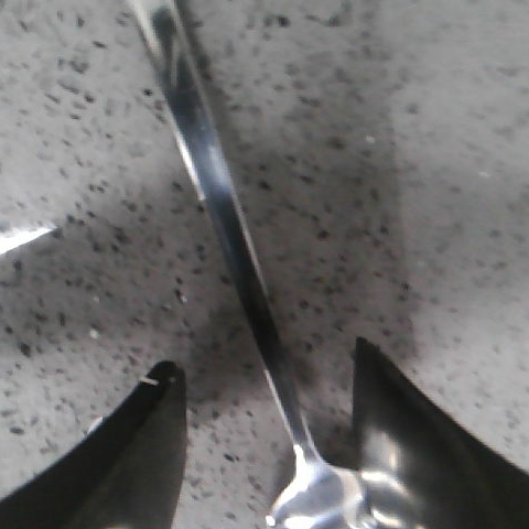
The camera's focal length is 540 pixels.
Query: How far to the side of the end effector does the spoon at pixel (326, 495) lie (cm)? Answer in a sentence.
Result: The left-right offset of the spoon at pixel (326, 495) with respect to the end effector is 1.4 cm to the right.
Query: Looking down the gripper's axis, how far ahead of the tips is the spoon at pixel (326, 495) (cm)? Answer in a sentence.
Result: The spoon at pixel (326, 495) lies ahead of the gripper tips, along the gripper axis, by 1.5 cm.
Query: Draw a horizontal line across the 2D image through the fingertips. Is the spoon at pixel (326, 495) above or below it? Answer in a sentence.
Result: The spoon at pixel (326, 495) appears below the fingertips in the 2D image.
